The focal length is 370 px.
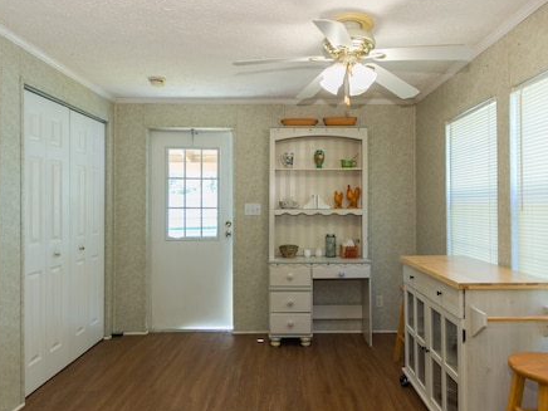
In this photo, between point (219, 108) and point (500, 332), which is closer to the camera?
point (500, 332)

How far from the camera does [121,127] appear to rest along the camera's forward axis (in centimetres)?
388

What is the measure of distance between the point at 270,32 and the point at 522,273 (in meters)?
2.05

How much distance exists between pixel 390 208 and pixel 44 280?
3.16m

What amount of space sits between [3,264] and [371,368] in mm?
2721

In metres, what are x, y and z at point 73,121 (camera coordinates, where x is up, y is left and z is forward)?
(0.71, 1.69, 3.19)

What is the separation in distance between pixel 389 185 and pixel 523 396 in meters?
2.41

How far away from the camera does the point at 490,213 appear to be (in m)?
2.43

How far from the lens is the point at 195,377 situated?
9.38 feet

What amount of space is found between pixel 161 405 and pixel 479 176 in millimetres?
2716

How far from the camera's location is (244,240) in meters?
3.83

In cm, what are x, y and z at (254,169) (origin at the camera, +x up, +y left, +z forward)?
(38, 20, 385)

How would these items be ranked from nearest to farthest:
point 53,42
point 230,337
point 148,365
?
point 53,42 → point 148,365 → point 230,337

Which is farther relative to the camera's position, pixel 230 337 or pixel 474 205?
pixel 230 337

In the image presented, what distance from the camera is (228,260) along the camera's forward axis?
3963 millimetres

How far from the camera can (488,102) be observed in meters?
2.44

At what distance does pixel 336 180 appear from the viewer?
154 inches

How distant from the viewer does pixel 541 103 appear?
6.34 ft

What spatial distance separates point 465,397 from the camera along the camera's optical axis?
1.71 metres

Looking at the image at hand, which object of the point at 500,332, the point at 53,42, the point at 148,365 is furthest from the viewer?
the point at 148,365

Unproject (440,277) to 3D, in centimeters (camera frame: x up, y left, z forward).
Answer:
(-38, -89, 193)

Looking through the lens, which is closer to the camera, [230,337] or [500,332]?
[500,332]

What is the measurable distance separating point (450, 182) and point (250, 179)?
191 centimetres
